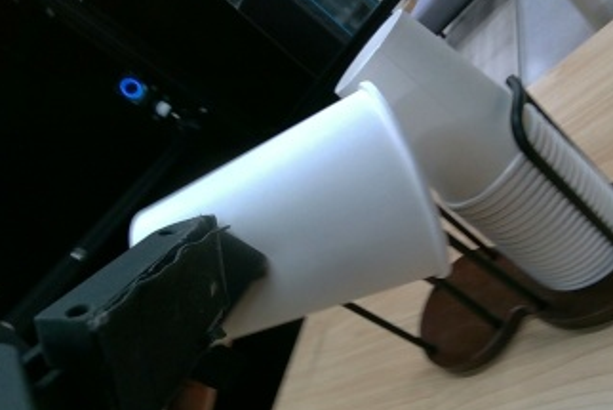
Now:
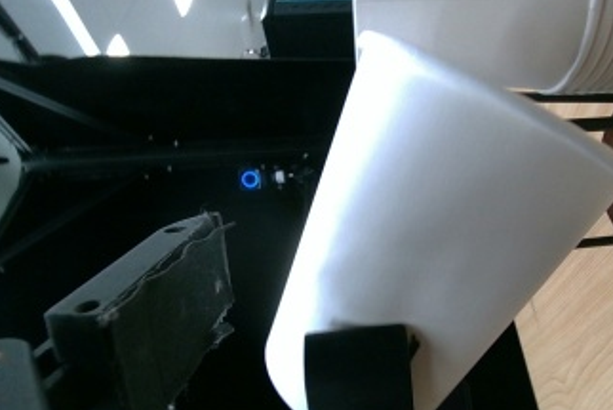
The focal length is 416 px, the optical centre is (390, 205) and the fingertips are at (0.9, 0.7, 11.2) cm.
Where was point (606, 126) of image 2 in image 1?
[464, 252]
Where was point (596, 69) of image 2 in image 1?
[482, 212]
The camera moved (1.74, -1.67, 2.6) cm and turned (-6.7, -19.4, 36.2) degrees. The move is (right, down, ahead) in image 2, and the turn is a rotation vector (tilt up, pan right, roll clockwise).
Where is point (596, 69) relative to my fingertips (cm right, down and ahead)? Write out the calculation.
In image 1: (482, 212)
Lens distortion: small
Without the rotation = (482, 212) rotated by (6.7, 19.4, -36.2) degrees = (608, 51)
Disparity in y = 51 - 69 = -18 px
Pixels from centre = 51 - 205 = -154 px
Depth = (focal length * move down - pixels from centre * move ahead) / disparity = (416 * (-1.67) - (-154) * 2.6) / (-18) = (-694.72 - (-400.4)) / (-18) = -294.32 / (-18) = 16.4 cm
Right of the camera = (x - centre x) * depth / focal length = (596 - 390) * 16.4 / 416 = 8.1 cm
Down from the camera = (y - centre y) * depth / focal length = (69 - 205) * 16.4 / 416 = -5.4 cm
Offset = (right, down, depth) - fingertips = (8.1, -5.4, 16.4) - (0.9, 0.7, 11.2) = (7.2, -6.1, 5.2) cm
Between the fingers? no
